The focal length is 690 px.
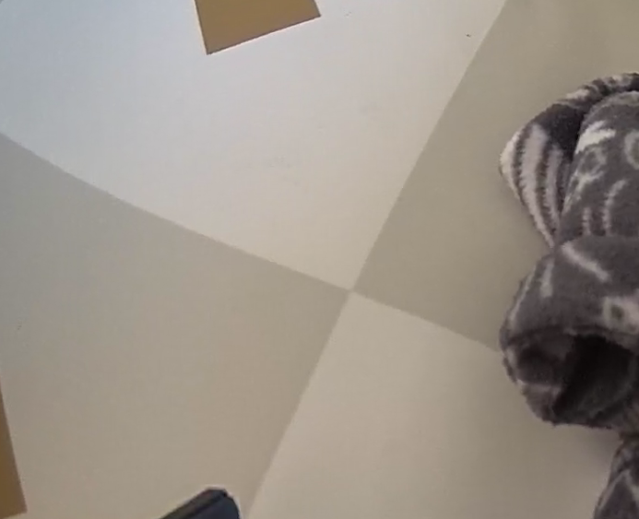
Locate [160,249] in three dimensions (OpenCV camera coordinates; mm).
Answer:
(-47, -4, 200)

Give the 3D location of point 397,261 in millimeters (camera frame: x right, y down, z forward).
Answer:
(22, 1, 196)

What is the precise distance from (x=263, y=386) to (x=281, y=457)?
20 mm

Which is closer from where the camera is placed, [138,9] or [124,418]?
[124,418]

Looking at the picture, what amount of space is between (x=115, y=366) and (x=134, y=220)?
4.5 cm

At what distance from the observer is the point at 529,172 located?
195 millimetres

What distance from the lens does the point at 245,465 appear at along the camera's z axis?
0.173 m

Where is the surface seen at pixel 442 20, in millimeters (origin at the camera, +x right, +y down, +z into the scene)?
(42, -89, 240)

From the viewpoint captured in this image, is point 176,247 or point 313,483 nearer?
point 313,483

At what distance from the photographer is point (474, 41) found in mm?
235

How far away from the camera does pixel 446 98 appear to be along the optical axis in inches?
8.77

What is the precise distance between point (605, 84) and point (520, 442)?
0.397 ft

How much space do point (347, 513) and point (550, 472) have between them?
0.055 metres

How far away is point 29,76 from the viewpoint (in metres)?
0.221

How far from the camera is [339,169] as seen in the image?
0.211 metres

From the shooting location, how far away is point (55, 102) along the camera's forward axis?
21.9cm

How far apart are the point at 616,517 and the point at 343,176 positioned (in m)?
0.125

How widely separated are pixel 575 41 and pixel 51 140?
0.188 metres

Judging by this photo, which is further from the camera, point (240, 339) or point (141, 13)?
point (141, 13)

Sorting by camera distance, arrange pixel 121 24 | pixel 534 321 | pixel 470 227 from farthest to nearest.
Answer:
pixel 121 24, pixel 470 227, pixel 534 321

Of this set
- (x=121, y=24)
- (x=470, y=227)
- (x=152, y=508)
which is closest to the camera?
(x=152, y=508)

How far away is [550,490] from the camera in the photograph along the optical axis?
167mm

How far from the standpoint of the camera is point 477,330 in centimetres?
18.6
